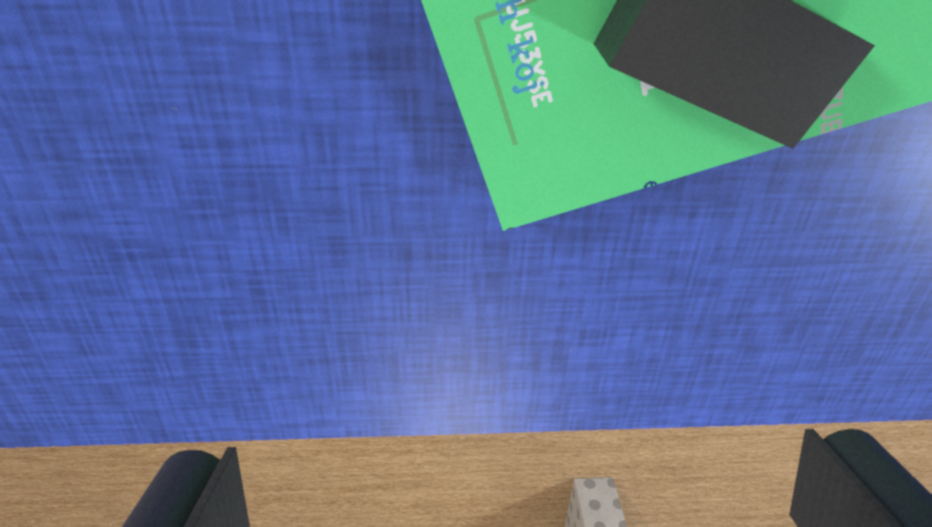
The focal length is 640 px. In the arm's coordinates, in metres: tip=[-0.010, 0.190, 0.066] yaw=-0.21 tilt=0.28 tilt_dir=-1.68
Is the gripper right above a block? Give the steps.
Block: at (735, 58)
Going straight down, the gripper lands at: (469, 122)
Gap right in the image ≈ 0.077 m
Gap up in the image ≈ 0.036 m
Image right, in the arm's axes = (cos(yaw), sin(yaw)) = (cos(-0.21), sin(-0.21)) = (0.978, -0.208)
Image up, in the arm's axes = (-sin(yaw), cos(yaw)) = (0.208, 0.978)
Move = gap right × image right + gap up × image up = 0.077 × (0.978, -0.208) + 0.036 × (0.208, 0.978) = (0.083, 0.019) m
Target = tip + move = (-0.010, 0.190) + (0.083, 0.019) = (0.073, 0.209) m
Distance to move = √(0.083² + 0.019²) = 0.085 m
Lined up (within 0.02 m)? 0.085 ≥ 0.02, so no
